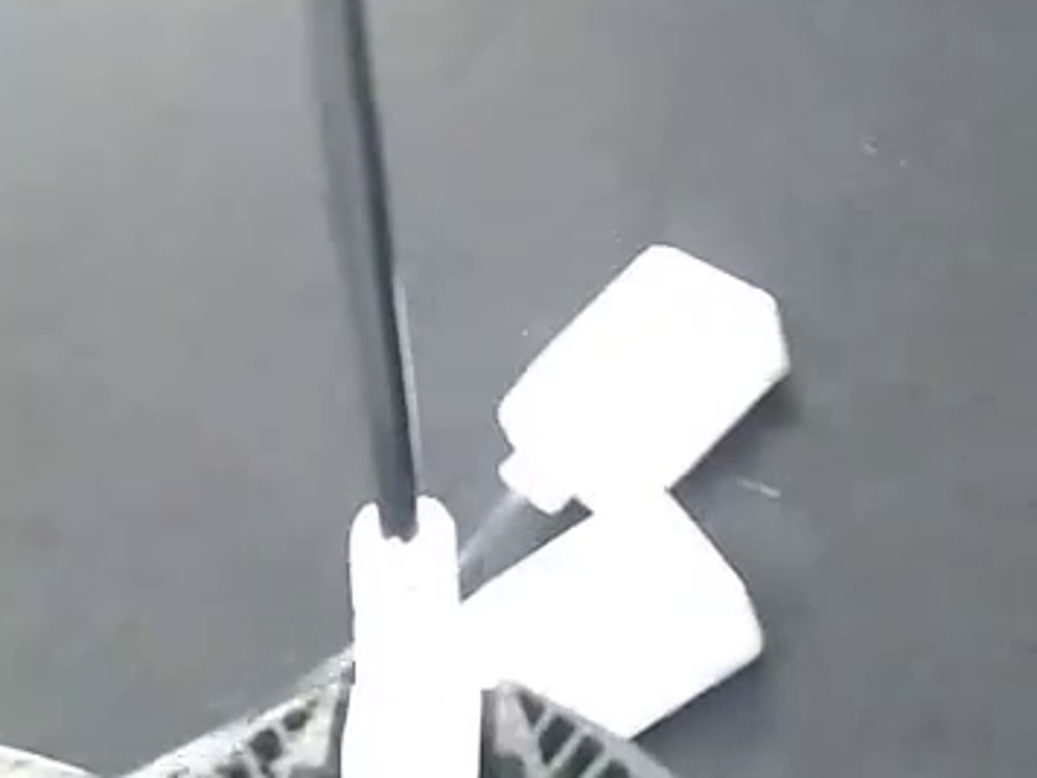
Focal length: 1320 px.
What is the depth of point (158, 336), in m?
0.338
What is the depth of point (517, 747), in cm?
11.9
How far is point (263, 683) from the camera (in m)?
0.259
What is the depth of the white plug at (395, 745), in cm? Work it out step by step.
Physical size: about 1.3 cm
Edge pixels: (342, 745), (482, 745)
Size in the image = 482 - 342 = 140 px
Distance = focal length * physical size / size in the image = 1320 * 1.3 / 140 = 12.3 cm
